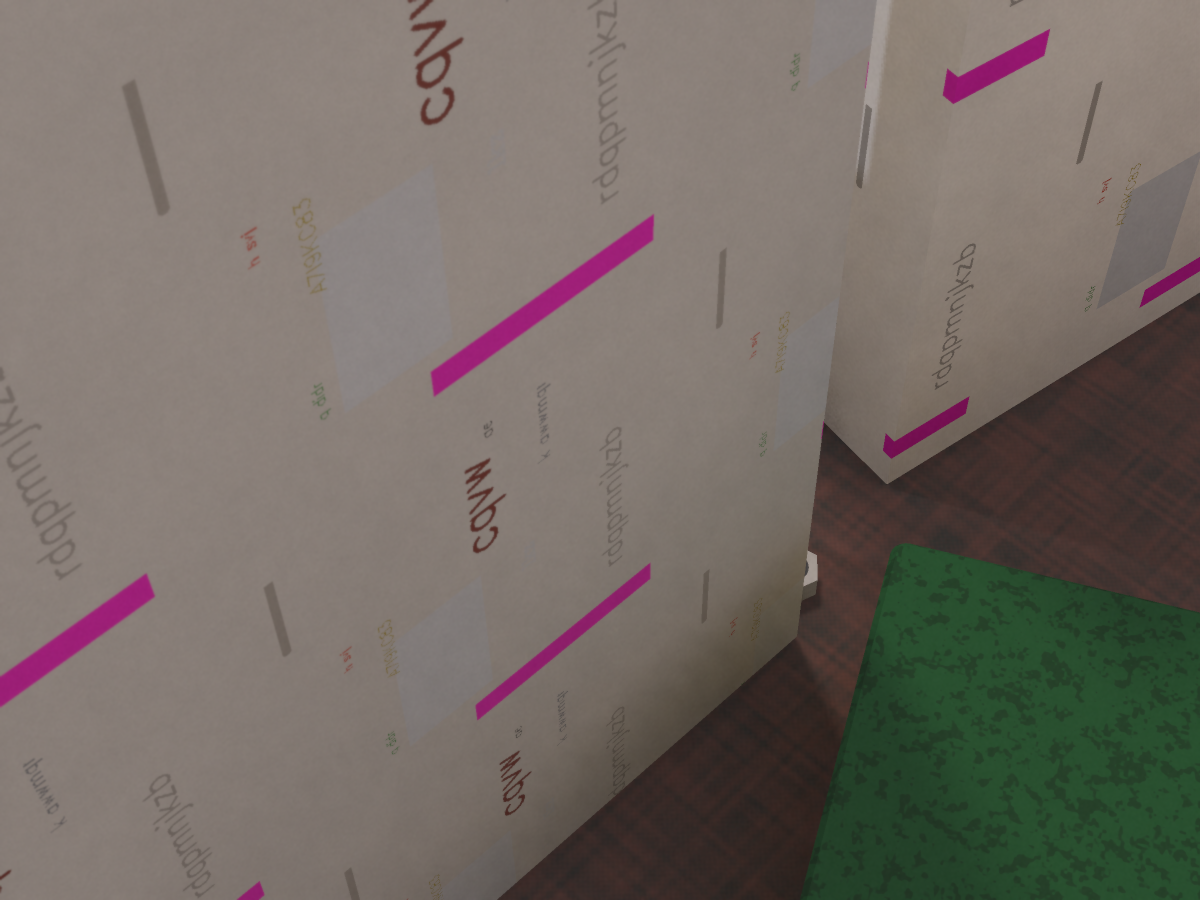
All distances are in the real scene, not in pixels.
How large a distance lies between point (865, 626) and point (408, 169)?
7.34 inches

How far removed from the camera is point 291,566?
21.0cm

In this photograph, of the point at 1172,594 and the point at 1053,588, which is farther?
the point at 1172,594

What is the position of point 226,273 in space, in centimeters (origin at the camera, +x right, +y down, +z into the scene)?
(-3.4, -1.6, 17.4)

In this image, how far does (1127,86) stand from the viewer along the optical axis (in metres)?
0.318

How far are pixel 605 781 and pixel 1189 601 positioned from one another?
11.6cm

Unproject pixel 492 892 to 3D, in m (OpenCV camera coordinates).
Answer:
(-0.018, 0.073, 0.311)

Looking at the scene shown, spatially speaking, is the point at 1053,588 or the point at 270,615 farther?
the point at 1053,588

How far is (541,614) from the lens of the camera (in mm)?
263

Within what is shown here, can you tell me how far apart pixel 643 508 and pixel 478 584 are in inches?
1.28

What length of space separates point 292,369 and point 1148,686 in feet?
0.538

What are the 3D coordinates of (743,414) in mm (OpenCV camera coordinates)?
(21, -5, 272)

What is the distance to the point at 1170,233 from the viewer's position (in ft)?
1.204

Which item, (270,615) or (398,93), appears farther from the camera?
(270,615)

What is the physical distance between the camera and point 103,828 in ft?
0.702

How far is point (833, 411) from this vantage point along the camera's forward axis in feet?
1.213

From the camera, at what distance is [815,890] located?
275 mm

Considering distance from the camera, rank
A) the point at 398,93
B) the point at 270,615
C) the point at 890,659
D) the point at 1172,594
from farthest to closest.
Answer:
the point at 1172,594, the point at 890,659, the point at 270,615, the point at 398,93

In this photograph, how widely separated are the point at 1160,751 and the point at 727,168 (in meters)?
0.122

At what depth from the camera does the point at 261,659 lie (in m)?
0.217

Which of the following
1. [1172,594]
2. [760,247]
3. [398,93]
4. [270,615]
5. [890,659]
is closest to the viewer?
[398,93]

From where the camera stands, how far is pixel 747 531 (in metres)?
0.299

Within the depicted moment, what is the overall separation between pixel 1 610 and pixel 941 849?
0.153m
